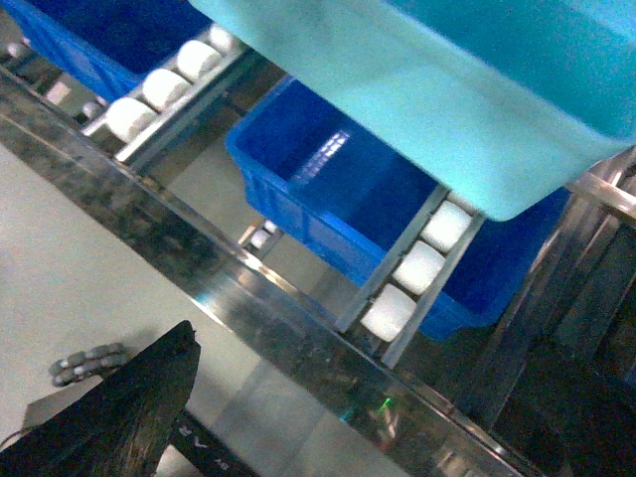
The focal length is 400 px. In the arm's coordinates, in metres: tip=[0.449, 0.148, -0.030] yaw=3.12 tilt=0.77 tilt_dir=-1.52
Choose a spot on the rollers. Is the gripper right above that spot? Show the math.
Rollers: pixel (422, 262)
Going straight down, the gripper lands at: (359, 338)
Error right in the image ≈ 0.041 m
Error up in the image ≈ 0.049 m
Image right, in the arm's axes = (cos(yaw), sin(yaw)) = (cos(3.12), sin(3.12)) = (-1.000, 0.022)
Image up, in the arm's axes = (-sin(yaw), cos(yaw)) = (-0.022, -1.000)
Move = error right · image right + error up · image up = 0.041 · (-1.000, 0.022) + 0.049 · (-0.022, -1.000) = (-0.042, -0.048) m
Goal = tip + move = (0.449, 0.148) + (-0.042, -0.048) = (0.407, 0.100) m
Distance to move = √((-0.042)² + (-0.048)²) = 0.064 m
Lined up (within 0.02 m)? 0.064 ≥ 0.02, so no
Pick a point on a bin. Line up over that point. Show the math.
Bin: pixel (427, 80)
Going straight down, the gripper lands at: (359, 338)
Error right in the image ≈ 0.036 m
Error up in the image ≈ 0.131 m
Image right, in the arm's axes = (cos(yaw), sin(yaw)) = (cos(3.12), sin(3.12)) = (-1.000, 0.022)
Image up, in the arm's axes = (-sin(yaw), cos(yaw)) = (-0.022, -1.000)
Move = error right · image right + error up · image up = 0.036 · (-1.000, 0.022) + 0.131 · (-0.022, -1.000) = (-0.039, -0.130) m
Goal = tip + move = (0.449, 0.148) + (-0.039, -0.130) = (0.410, 0.018) m
Distance to move = √((-0.039)² + (-0.130)²) = 0.136 m
Lined up before the move (within 0.02 m)? 0.136 ≥ 0.02, so no
